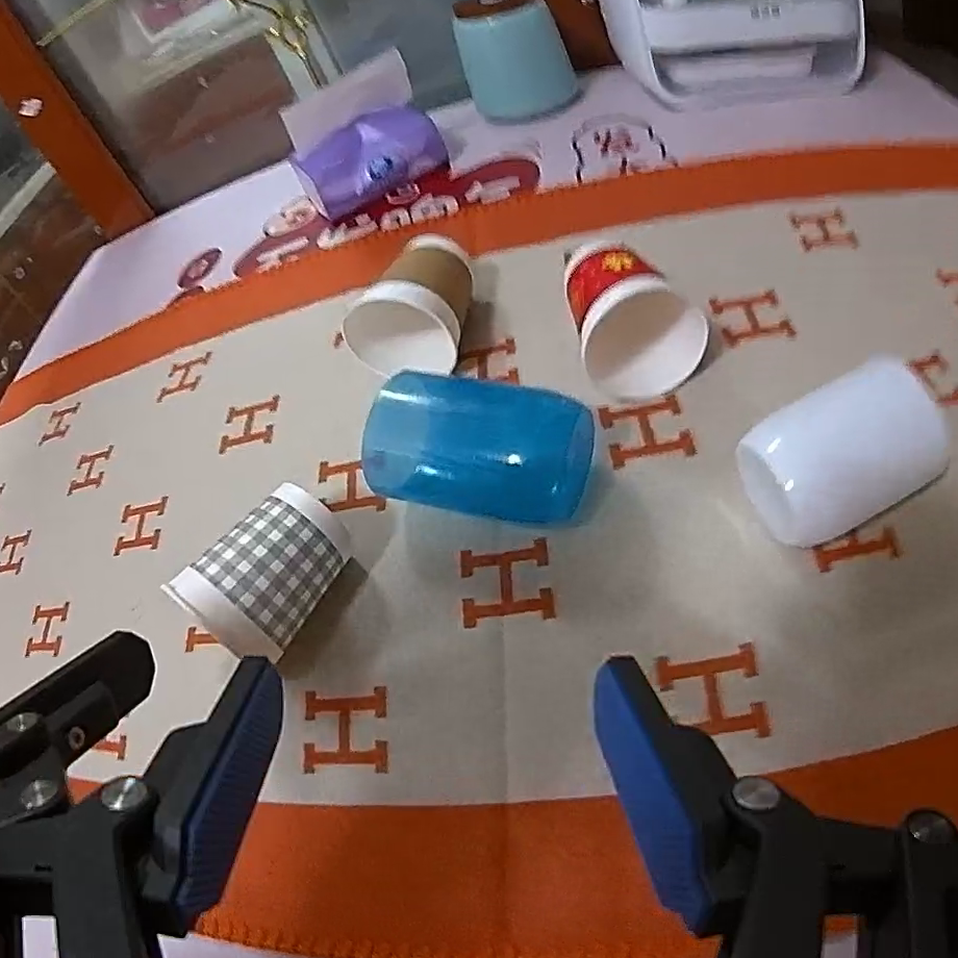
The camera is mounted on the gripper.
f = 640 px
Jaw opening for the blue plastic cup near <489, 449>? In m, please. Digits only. 0.065
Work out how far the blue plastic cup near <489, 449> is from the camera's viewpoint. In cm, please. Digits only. 29.6
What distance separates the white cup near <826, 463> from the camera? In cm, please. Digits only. 23.2
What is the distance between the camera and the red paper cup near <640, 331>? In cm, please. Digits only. 31.8
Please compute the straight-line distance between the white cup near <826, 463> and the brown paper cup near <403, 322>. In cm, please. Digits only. 25.3
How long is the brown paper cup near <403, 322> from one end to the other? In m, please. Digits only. 0.095
